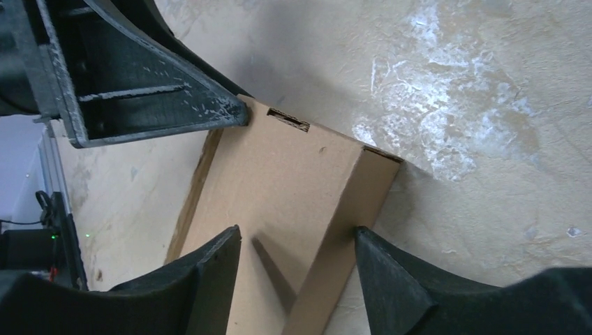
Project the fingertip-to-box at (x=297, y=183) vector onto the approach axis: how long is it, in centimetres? About 0.9 cm.
